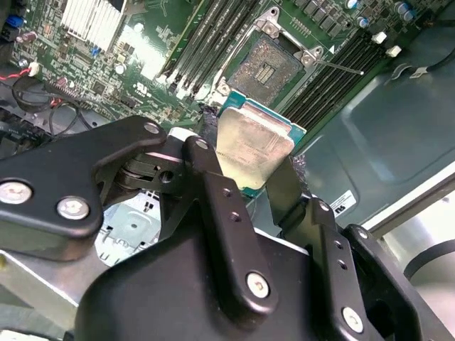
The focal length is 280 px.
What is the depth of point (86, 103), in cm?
30.6
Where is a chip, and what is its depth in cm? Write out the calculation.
Position in the image: (269, 67)
Endpoints: (246, 58), (282, 87)
Apparent span = √((282 − 246)² + (87 − 58)²) = 46 px
Physical span ≈ 4.7 cm
Distance = focal length × physical span / apparent span = 280 × 4.7 / 46 = 28.6 cm
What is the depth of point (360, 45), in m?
0.26
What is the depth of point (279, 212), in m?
0.14
